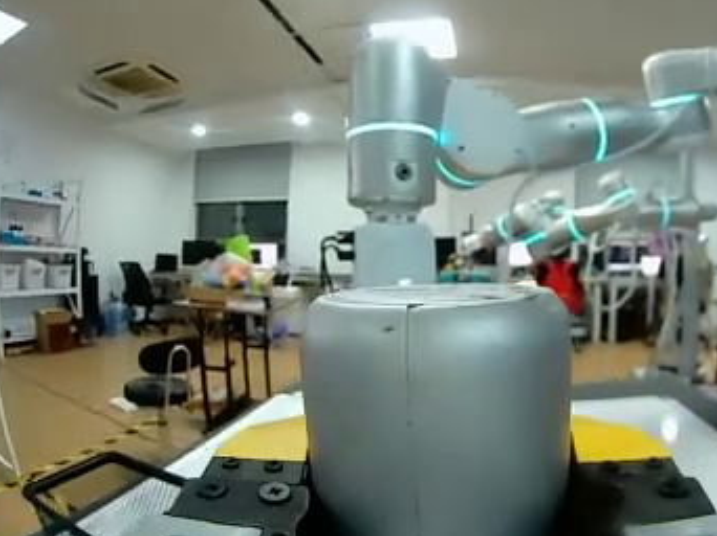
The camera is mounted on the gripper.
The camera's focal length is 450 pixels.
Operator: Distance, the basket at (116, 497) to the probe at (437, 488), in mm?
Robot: 400 millimetres
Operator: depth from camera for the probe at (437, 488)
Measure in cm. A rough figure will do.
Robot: 7 centimetres
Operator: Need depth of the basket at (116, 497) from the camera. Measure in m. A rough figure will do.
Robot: 0.33 metres
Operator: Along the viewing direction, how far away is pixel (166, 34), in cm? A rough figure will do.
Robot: 284 centimetres
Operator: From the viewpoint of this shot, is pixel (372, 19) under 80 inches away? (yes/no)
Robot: No
